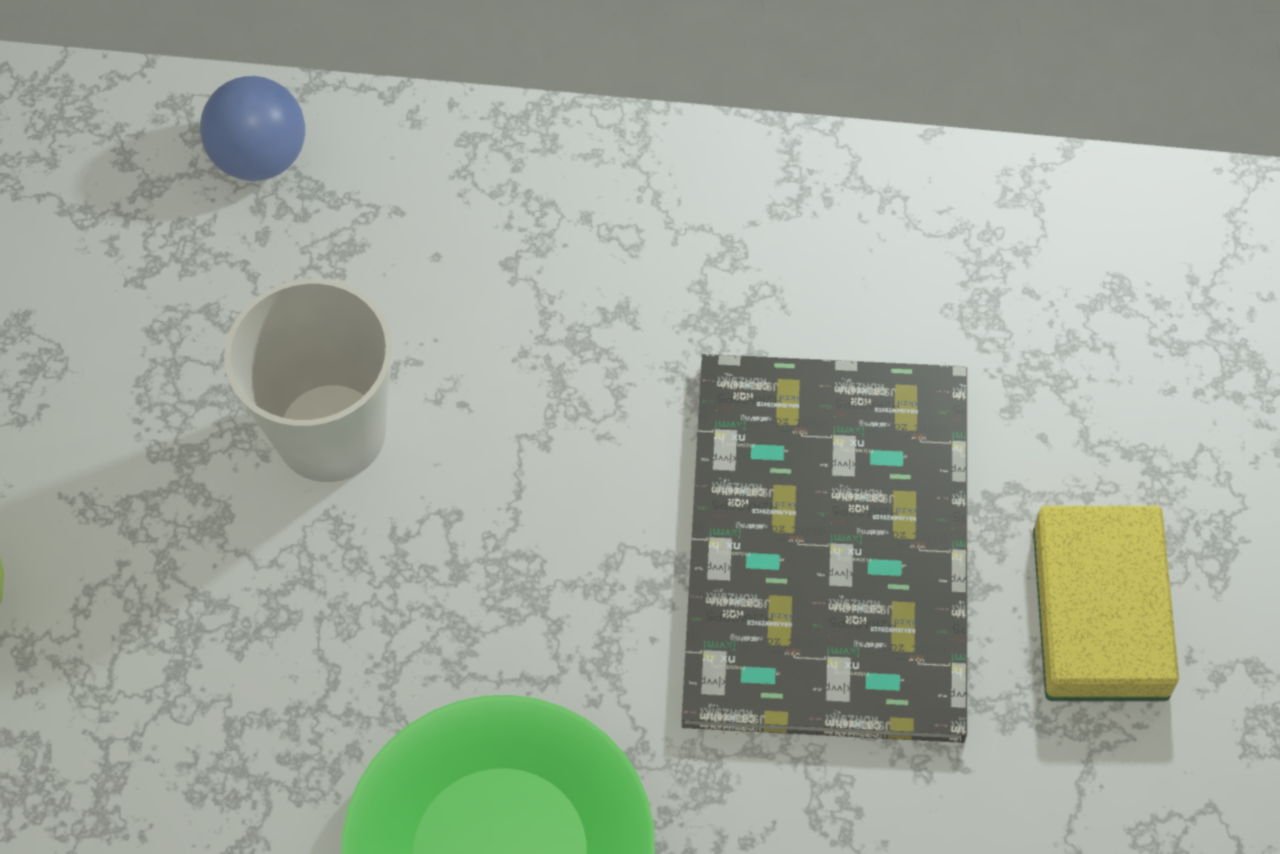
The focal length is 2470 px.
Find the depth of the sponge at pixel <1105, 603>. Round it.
Roughly 1.2m.
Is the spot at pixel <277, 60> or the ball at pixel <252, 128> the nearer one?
Looks like the ball at pixel <252, 128>.
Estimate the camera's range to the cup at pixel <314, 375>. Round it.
1.3m or so.
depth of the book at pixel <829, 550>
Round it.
That's 1.2m.
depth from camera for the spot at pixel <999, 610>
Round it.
Depth: 1.2m.
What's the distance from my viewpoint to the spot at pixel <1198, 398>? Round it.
Maybe 1.3m.
